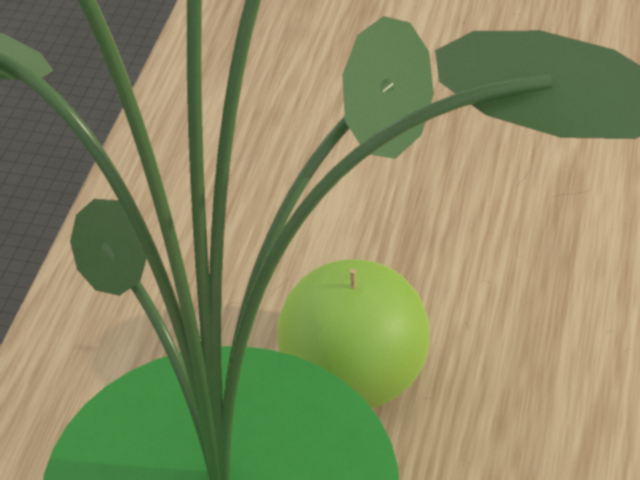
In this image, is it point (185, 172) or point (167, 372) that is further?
point (185, 172)

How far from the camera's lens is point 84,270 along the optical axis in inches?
19.29

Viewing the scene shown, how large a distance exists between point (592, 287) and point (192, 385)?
30.4 centimetres

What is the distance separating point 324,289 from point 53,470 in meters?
0.17

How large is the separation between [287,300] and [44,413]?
12.5 centimetres

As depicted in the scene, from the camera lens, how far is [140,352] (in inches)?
26.34

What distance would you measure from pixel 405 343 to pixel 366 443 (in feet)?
0.39

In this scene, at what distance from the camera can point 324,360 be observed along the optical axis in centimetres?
60.3

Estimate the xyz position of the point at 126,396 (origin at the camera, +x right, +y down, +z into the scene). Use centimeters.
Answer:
(-7.0, 5.7, 51.0)

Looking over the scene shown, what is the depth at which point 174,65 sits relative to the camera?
820 mm

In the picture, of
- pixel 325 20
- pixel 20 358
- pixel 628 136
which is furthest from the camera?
pixel 325 20

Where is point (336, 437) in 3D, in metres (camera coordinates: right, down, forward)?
(0.006, 0.070, 0.496)

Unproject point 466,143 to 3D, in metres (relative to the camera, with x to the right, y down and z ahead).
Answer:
(0.080, -0.053, 0.768)

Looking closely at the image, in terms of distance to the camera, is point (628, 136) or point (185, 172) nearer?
point (628, 136)

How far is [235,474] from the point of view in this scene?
1.593 ft

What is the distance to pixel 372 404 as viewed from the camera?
2.031ft

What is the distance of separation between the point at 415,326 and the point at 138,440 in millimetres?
160

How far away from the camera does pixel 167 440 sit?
19.54 inches

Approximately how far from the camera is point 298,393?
51.0 cm

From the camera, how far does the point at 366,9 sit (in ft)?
2.81

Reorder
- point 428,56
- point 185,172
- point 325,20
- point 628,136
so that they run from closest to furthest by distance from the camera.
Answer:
point 628,136 < point 428,56 < point 185,172 < point 325,20

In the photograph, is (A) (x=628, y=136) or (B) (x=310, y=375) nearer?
(A) (x=628, y=136)

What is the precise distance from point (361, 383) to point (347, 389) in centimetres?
9.5
